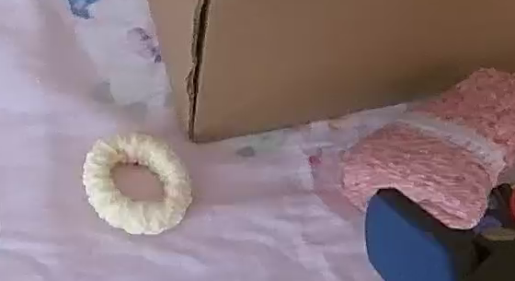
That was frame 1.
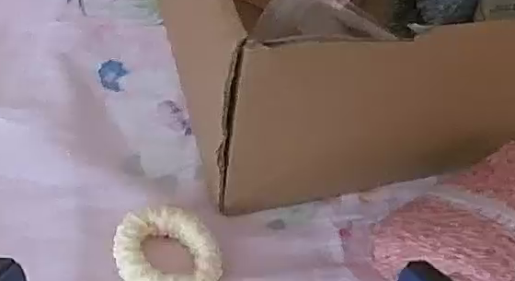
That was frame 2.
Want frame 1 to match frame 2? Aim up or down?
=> Up.
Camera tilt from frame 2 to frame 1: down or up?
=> Down.
